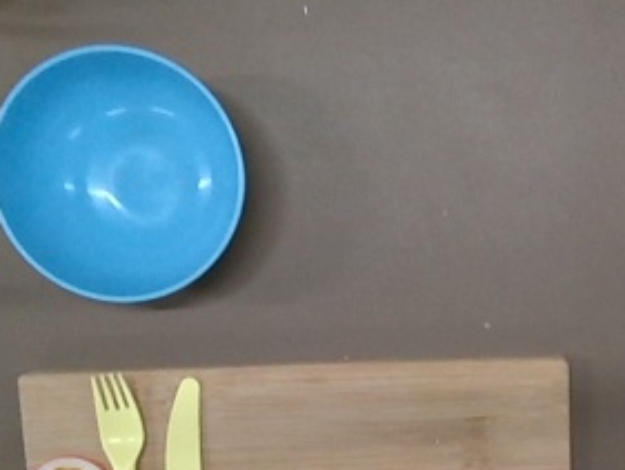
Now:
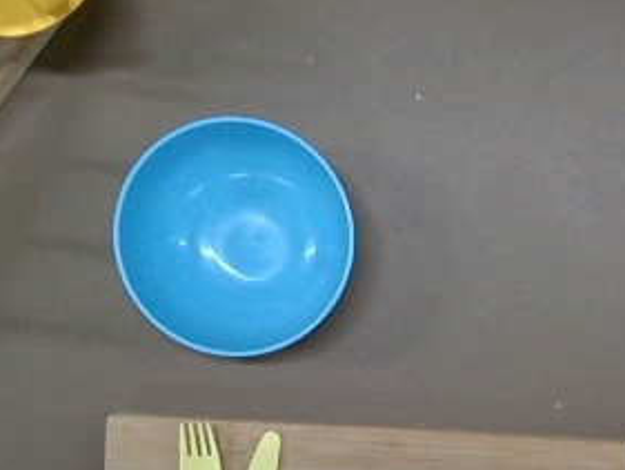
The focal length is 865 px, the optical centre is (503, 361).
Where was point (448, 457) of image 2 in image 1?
[374, 389]
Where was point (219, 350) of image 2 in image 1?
[118, 297]
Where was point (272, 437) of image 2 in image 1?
[190, 384]
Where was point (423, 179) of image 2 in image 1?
[320, 98]
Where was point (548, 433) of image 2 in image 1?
[478, 355]
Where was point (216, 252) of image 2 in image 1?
[108, 194]
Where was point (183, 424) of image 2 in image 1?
[95, 378]
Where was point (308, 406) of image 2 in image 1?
[225, 349]
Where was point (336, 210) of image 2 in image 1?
[225, 138]
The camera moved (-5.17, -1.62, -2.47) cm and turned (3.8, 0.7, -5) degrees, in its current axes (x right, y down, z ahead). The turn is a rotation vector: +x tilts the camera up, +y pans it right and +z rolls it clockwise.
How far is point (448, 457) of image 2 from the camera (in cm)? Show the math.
In image 1: (374, 389)
Lens distortion: small
Without the rotation = (374, 389) rotated by (-3.8, -0.7, 5) degrees = (358, 435)
Parallax in x = 358 - 448 = -90 px
Pixels from centre = 358 - 503 = -145 px
Depth = (focal length * move right - pixels from centre * move ahead) / parallax = (865 * (-5.17) - (-145) * (-2.47)) / (-90) = (-4472.05 - 358.15) / (-90) = -4830.2 / (-90) = 53.7 cm
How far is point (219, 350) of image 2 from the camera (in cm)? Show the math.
In image 1: (118, 297)
Lens distortion: small
Without the rotation = (118, 297) rotated by (-3.8, -0.7, 5) degrees = (111, 320)
Parallax in x = 111 - 219 = -108 px
Pixels from centre = 111 - 503 = -392 px
Depth = (focal length * move right - pixels from centre * move ahead) / parallax = (865 * (-5.17) - (-392) * (-2.47)) / (-108) = (-4472.05 - 968.24) / (-108) = -5440.29 / (-108) = 50.4 cm
